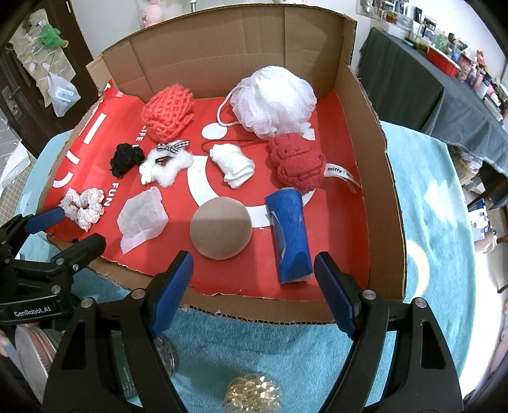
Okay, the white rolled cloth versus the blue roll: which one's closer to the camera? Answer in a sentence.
Depth-wise, of the white rolled cloth and the blue roll, the nearer is the blue roll.
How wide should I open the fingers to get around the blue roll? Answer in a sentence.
The blue roll measures 2.6 centimetres across.
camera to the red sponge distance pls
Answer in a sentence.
The distance between the lens and the red sponge is 15.6 centimetres.
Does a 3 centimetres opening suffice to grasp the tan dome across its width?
nope
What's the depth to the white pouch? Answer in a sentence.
The z-distance from the camera to the white pouch is 16.0 centimetres.
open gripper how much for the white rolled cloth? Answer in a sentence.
The white rolled cloth has a width of 2.7 centimetres.
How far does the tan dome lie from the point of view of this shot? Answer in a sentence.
The picture puts the tan dome at a depth of 16.0 centimetres.
